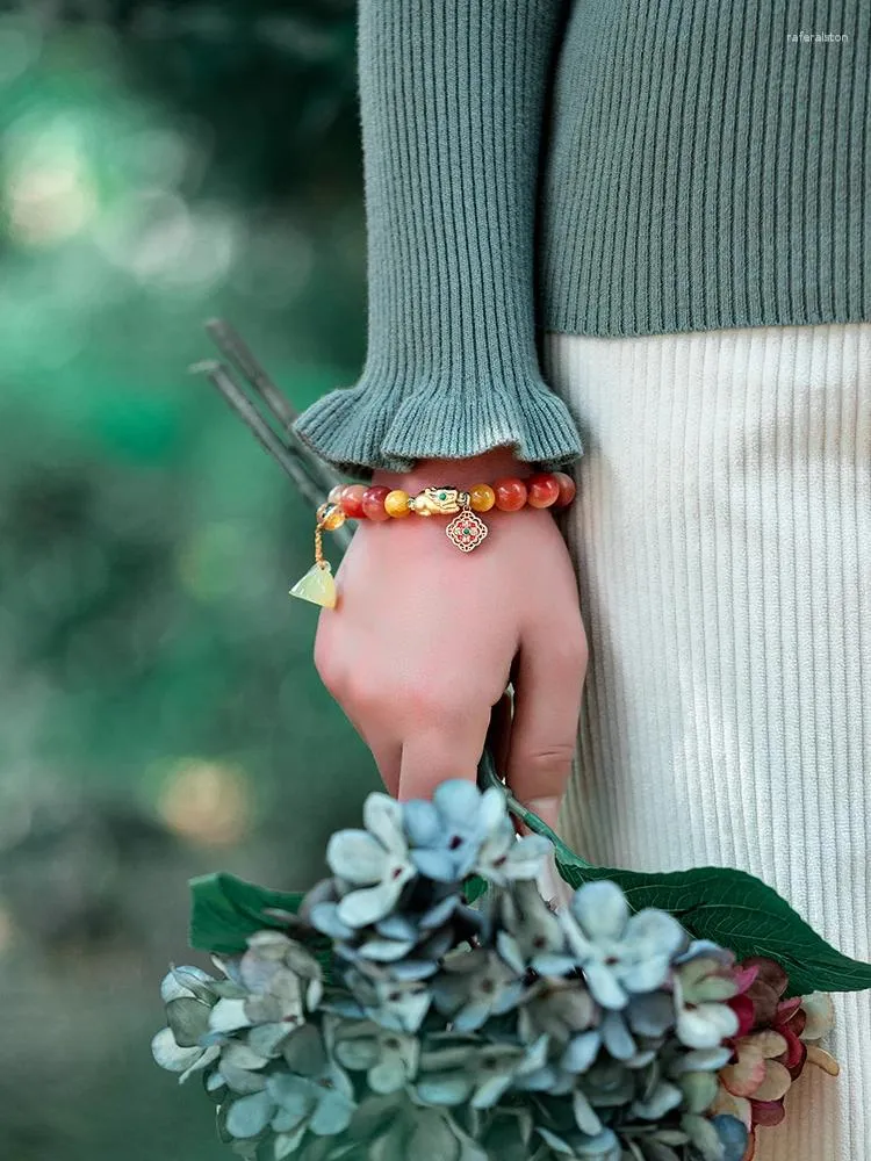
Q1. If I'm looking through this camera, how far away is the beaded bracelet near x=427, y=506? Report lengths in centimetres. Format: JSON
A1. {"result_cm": 61.0}

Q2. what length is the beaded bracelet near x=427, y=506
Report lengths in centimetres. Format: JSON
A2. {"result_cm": 8.8}

